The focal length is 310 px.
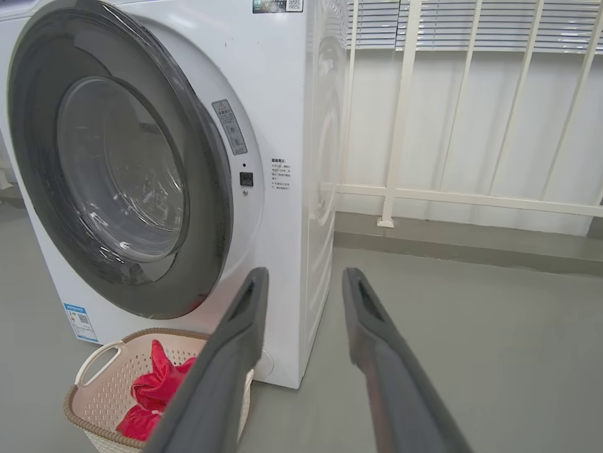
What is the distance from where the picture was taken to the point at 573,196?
1172 millimetres

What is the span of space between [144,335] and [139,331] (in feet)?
0.042

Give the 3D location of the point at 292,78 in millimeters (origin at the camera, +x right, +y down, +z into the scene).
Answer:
(-14, -195, 401)

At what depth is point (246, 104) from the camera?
0.426 meters

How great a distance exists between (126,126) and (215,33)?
0.225m

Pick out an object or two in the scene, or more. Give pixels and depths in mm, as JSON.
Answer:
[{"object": "white railing", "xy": [396, 126], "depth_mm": 1136}]

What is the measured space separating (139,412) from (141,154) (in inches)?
17.06

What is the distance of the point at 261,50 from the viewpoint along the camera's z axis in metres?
0.398

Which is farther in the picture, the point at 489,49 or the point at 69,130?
the point at 489,49

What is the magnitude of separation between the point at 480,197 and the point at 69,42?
4.128ft

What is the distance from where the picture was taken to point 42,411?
1.899ft

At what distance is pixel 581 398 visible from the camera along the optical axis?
2.037ft

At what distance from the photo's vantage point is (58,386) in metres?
0.632

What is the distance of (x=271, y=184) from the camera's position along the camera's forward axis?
460 mm

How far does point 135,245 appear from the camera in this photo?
0.580 m

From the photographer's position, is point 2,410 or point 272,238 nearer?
point 272,238

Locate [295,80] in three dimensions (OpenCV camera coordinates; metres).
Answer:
(-0.010, -0.192, 0.401)

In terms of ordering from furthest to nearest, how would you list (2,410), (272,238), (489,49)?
(489,49), (2,410), (272,238)
